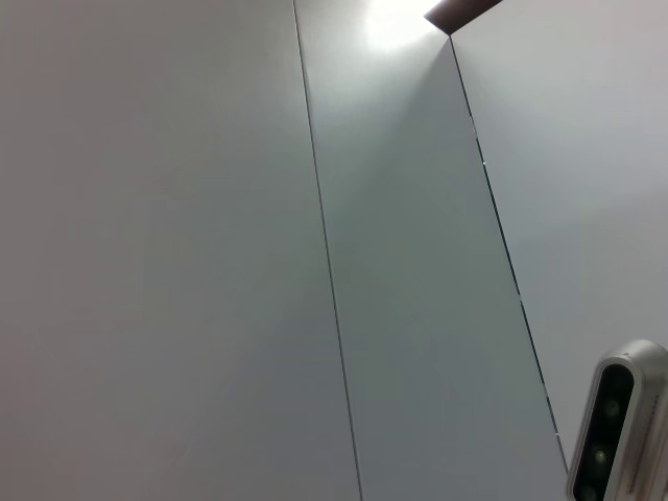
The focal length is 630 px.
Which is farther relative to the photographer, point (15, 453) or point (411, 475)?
point (411, 475)

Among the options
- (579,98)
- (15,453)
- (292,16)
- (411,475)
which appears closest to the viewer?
(15,453)

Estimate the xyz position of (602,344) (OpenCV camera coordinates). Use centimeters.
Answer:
(33.2, 11.0, 77.2)

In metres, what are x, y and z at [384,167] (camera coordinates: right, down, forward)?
(0.067, -0.100, 0.736)

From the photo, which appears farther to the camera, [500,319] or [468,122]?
[468,122]

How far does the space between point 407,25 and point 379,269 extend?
0.45 metres

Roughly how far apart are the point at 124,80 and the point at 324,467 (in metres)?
0.34

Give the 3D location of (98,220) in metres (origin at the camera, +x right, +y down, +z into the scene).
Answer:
(-0.156, -0.022, 0.438)

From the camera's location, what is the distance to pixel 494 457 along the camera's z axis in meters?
0.68

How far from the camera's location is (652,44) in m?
0.80

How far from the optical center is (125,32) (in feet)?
1.71

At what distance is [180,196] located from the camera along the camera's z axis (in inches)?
19.59

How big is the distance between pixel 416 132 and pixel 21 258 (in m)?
0.55

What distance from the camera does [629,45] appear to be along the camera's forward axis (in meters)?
0.82

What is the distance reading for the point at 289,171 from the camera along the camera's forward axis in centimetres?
60.7

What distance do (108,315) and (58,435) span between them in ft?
0.27

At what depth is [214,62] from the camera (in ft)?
1.93

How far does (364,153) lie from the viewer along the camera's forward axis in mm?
717

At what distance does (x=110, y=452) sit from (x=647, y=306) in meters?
0.62

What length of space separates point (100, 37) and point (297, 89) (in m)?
0.22

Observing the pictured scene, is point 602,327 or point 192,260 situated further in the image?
point 602,327

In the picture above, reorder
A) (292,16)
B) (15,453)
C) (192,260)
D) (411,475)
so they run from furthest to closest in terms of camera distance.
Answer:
(292,16) → (411,475) → (192,260) → (15,453)

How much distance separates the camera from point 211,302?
1.578 feet
